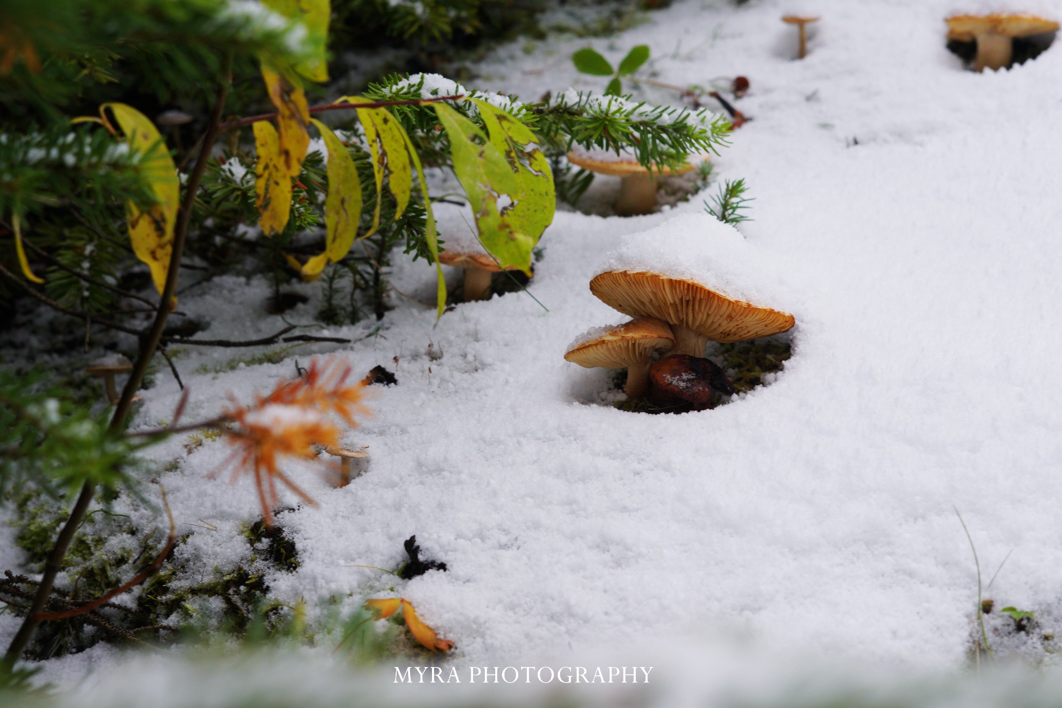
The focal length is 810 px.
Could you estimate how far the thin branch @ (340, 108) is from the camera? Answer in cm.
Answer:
27.7cm
